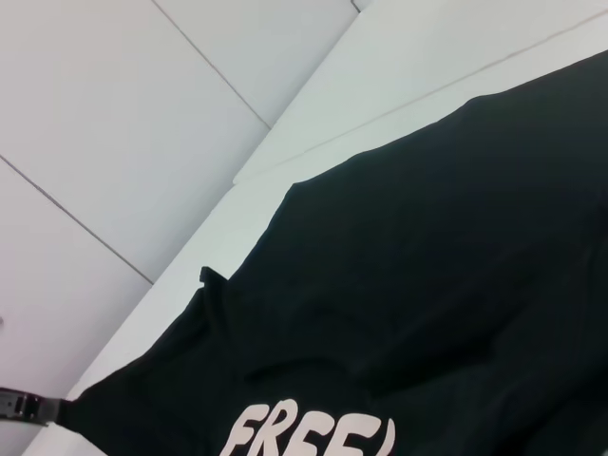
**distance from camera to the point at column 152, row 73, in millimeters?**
Approx. 1042 millimeters

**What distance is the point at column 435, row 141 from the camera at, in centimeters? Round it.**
Approx. 55 centimeters

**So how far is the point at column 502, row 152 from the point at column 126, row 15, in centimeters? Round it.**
Approx. 80 centimeters

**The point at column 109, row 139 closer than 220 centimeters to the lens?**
Yes

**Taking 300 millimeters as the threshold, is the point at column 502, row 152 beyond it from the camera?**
Yes

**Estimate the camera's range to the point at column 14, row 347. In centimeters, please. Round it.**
Approx. 88 centimeters

